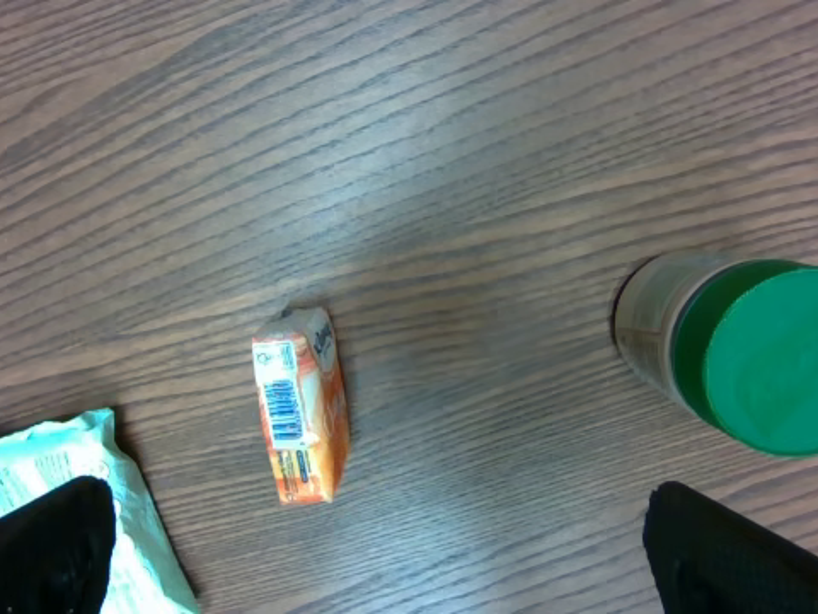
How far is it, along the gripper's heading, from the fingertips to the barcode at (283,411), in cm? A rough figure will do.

11 cm

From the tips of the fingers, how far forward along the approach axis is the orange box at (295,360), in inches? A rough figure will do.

5 in

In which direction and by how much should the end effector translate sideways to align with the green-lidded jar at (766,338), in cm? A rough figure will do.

Right: 13 cm

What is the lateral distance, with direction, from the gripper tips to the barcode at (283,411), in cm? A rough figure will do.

Left: 4 cm

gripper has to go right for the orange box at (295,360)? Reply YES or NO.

NO

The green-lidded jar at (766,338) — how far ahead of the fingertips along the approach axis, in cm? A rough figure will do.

9 cm

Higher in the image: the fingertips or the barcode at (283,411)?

The barcode at (283,411)

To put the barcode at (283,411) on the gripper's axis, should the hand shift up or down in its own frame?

Down

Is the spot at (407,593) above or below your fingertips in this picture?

Below

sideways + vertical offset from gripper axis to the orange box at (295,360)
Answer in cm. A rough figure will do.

Left: 4 cm; down: 4 cm

